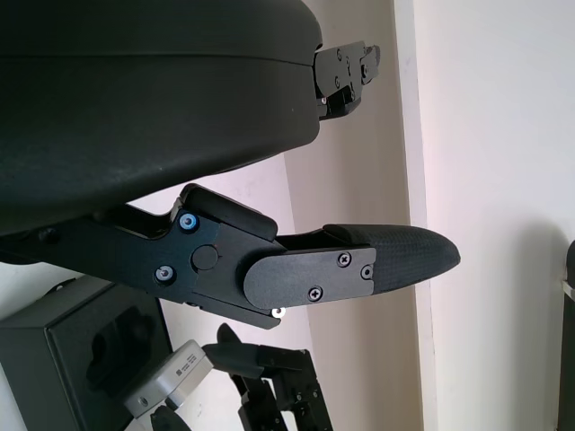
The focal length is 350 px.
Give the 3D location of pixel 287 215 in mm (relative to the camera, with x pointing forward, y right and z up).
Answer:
(560, 0, -6)

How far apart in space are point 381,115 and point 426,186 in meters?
0.151

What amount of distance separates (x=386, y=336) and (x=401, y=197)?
238mm

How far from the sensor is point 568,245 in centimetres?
60.0

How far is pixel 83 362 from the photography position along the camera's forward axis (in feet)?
0.558

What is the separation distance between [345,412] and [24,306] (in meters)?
0.614

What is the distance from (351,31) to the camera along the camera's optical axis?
0.492m

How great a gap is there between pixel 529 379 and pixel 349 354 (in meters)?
0.377

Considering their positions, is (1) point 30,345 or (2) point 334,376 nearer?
(1) point 30,345

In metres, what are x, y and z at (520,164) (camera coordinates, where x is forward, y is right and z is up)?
(0.566, 0.379, 0.077)

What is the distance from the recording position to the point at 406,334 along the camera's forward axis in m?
0.588

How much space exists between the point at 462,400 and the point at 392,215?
442mm

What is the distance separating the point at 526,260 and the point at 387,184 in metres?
0.301

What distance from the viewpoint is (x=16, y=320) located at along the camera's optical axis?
0.167 metres

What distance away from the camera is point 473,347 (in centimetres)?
66.5

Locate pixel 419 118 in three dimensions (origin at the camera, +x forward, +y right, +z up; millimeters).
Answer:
(512, 193, 136)

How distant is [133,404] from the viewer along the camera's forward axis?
0.188 m

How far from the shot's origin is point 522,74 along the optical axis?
529 mm

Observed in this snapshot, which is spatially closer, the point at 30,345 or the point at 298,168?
the point at 30,345

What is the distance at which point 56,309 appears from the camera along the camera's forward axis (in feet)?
0.563

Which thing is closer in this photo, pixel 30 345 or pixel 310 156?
pixel 30 345
